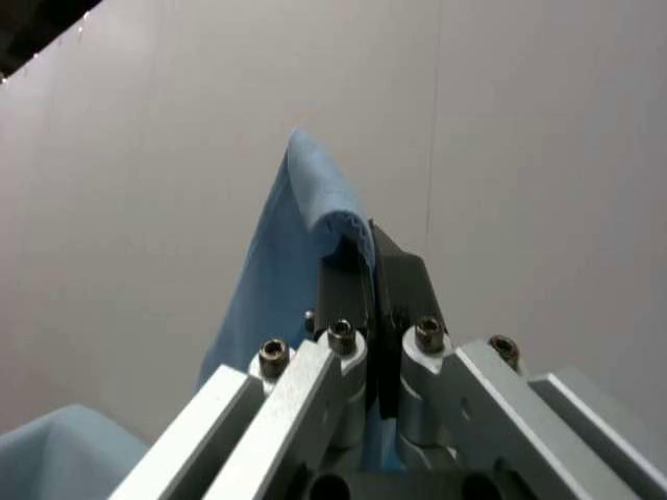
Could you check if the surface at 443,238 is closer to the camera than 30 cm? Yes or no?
No
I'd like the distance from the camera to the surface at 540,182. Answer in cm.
56.0 cm
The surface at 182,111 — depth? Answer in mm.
1121 mm
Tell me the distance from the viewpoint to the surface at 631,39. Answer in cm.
51.8 cm
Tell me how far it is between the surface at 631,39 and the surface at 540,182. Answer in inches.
8.0 in
